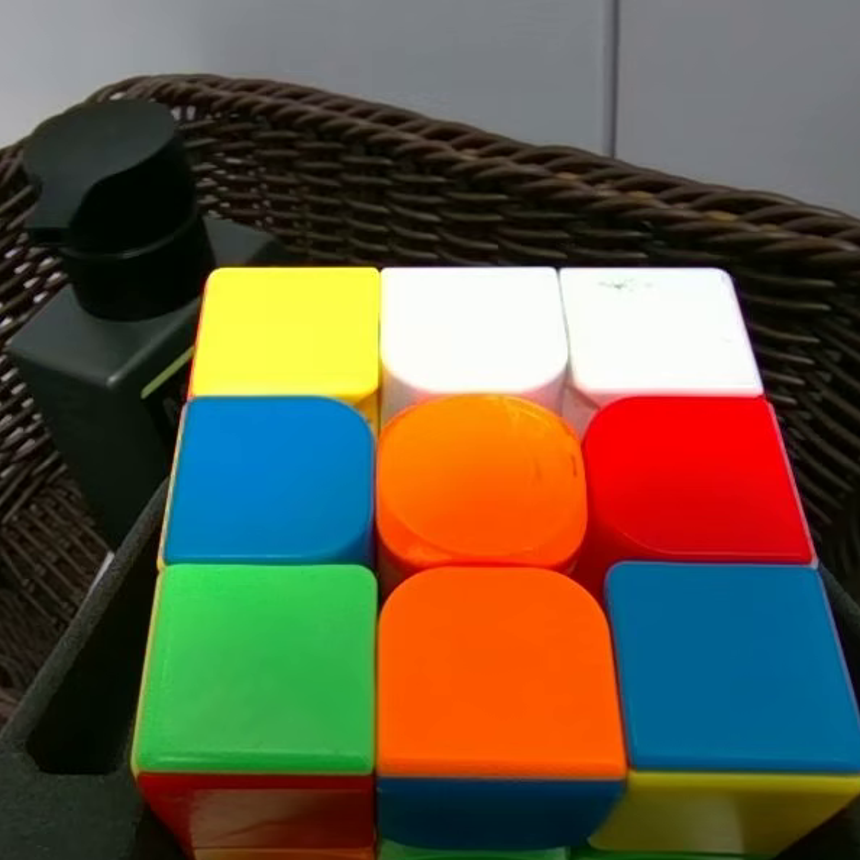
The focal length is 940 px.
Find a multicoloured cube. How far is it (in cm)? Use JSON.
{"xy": [497, 726], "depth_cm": 7.1}
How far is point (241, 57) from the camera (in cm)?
31.7
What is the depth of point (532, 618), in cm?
7.6
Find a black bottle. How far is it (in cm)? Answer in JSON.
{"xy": [99, 352], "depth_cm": 19.9}
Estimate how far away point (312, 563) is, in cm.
7.9
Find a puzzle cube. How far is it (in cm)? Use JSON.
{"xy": [478, 453], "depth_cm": 8.5}
